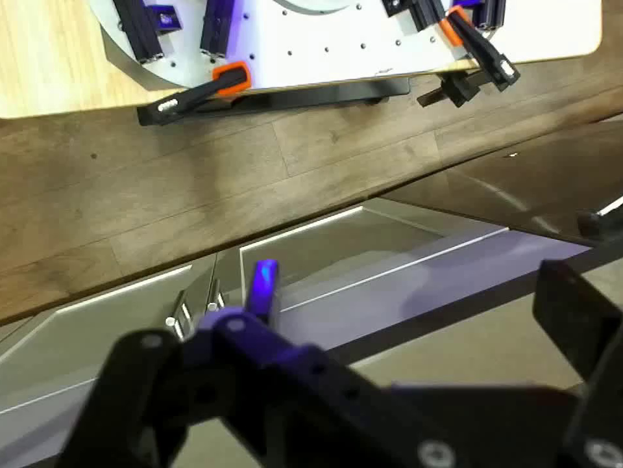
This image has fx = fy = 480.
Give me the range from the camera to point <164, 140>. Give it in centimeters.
I'd say 129.0 centimeters.
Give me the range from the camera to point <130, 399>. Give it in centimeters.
I'd say 9.1 centimeters.
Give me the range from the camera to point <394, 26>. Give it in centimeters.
I'd say 42.4 centimeters.
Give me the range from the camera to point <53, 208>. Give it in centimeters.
I'd say 126.5 centimeters.
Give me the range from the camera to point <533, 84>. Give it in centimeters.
I'd say 144.6 centimeters.
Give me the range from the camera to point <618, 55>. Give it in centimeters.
I'd say 147.7 centimeters.
